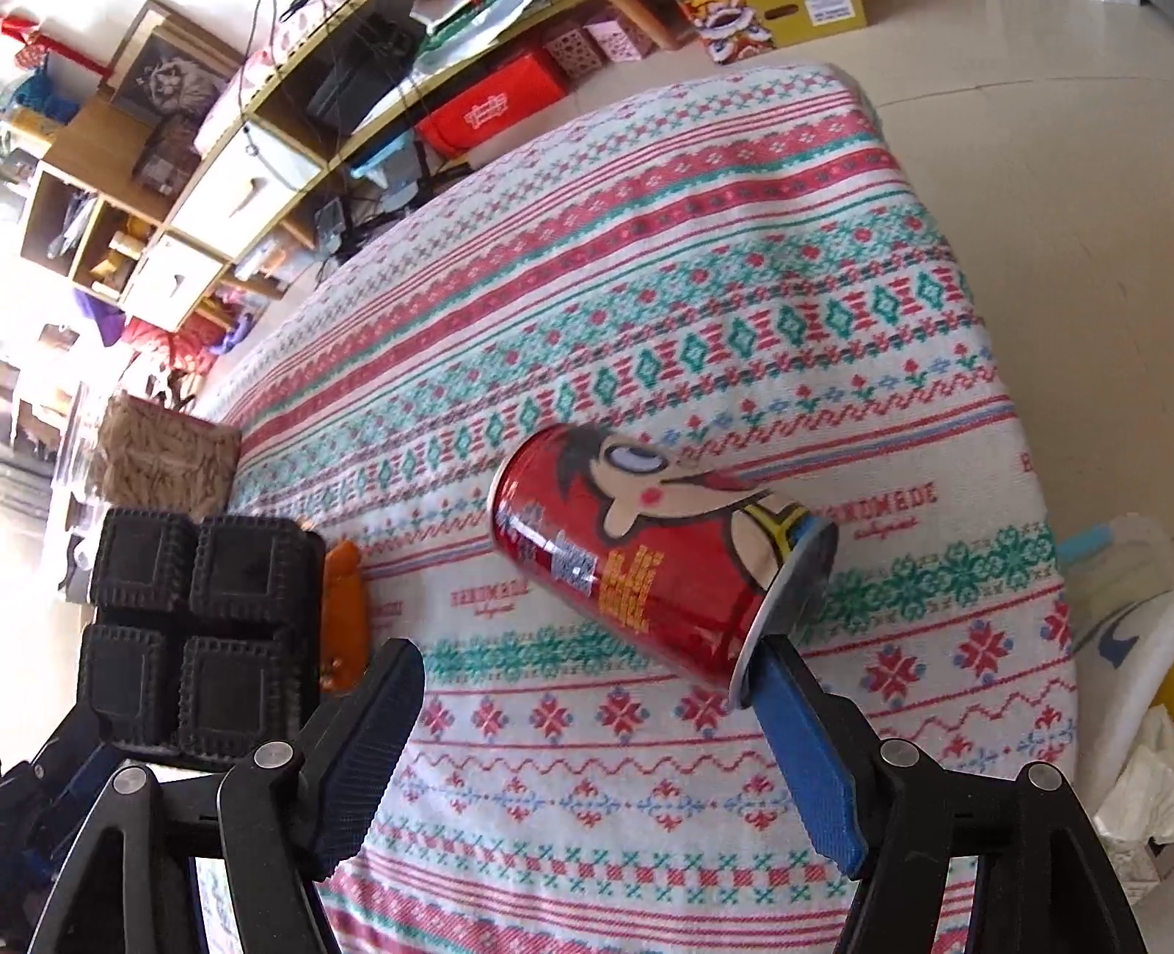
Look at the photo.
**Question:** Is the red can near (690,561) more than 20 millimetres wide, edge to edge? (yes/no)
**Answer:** Yes.

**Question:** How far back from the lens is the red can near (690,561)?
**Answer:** ~119 millimetres.

